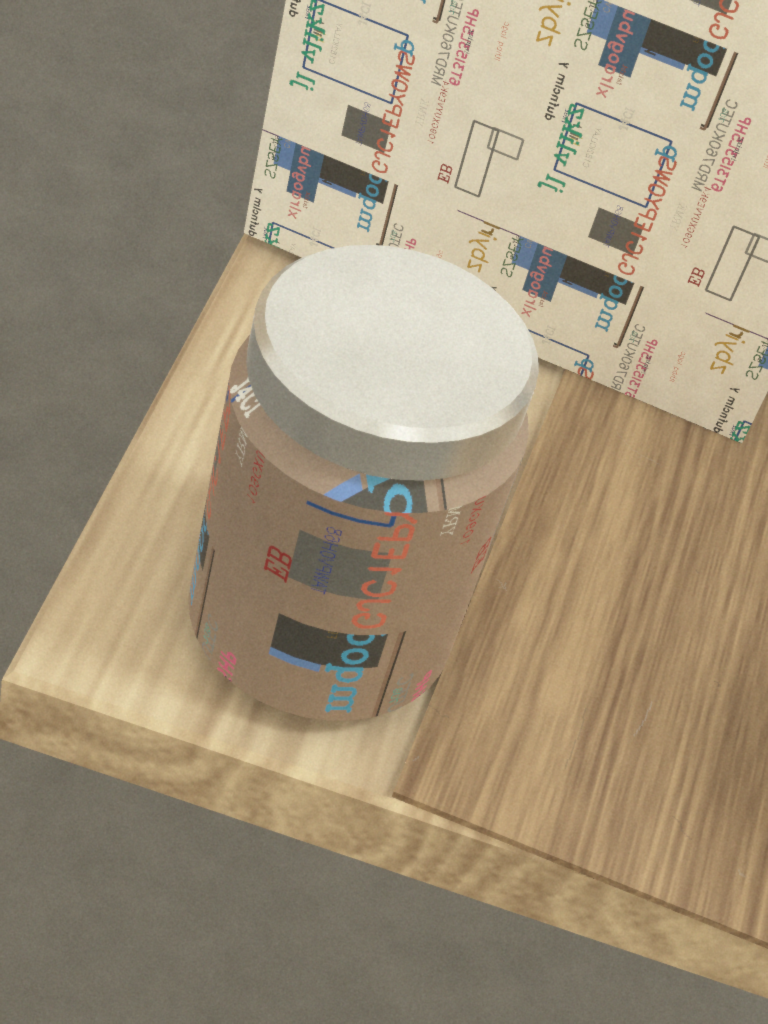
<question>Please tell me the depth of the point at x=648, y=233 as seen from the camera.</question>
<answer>I'd estimate 47.7 centimetres.</answer>
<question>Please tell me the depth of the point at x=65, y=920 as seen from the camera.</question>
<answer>Around 132.6 centimetres.</answer>
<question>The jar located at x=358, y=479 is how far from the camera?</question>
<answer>I'd estimate 35.1 centimetres.</answer>
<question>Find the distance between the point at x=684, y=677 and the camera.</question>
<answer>The depth is 44.4 centimetres.</answer>
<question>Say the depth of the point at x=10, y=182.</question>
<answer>Maybe 192.8 centimetres.</answer>
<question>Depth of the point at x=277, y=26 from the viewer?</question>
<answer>About 226.4 centimetres.</answer>
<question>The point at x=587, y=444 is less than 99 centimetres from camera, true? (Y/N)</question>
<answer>Y</answer>
